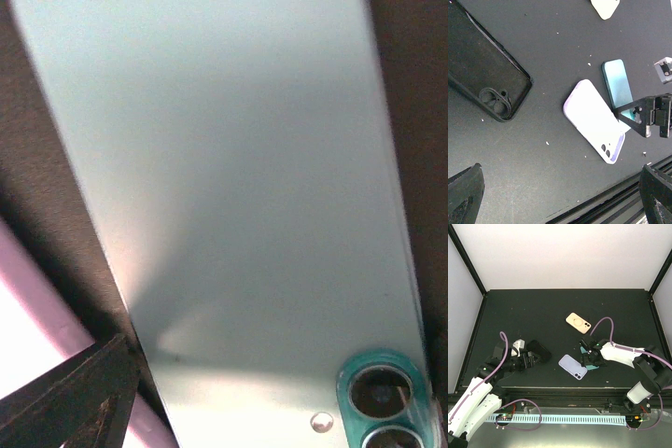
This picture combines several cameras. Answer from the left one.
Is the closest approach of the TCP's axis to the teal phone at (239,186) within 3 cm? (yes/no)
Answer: No.
